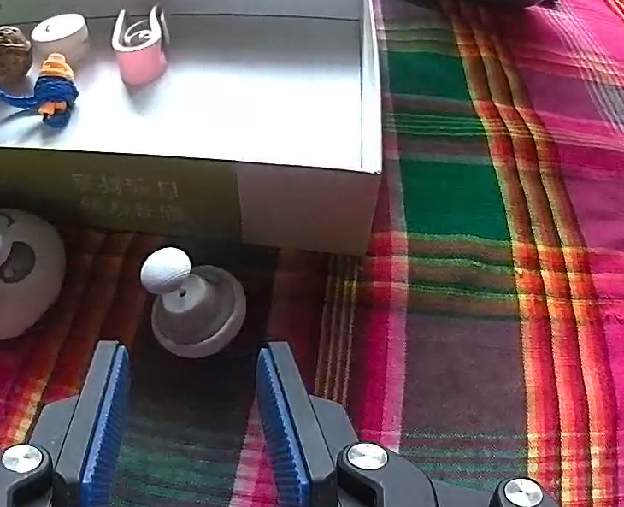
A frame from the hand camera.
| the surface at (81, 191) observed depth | 14.6 cm. |
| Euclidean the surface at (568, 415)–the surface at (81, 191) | 15.8 cm. |
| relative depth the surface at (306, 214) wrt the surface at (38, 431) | 6.6 cm. |
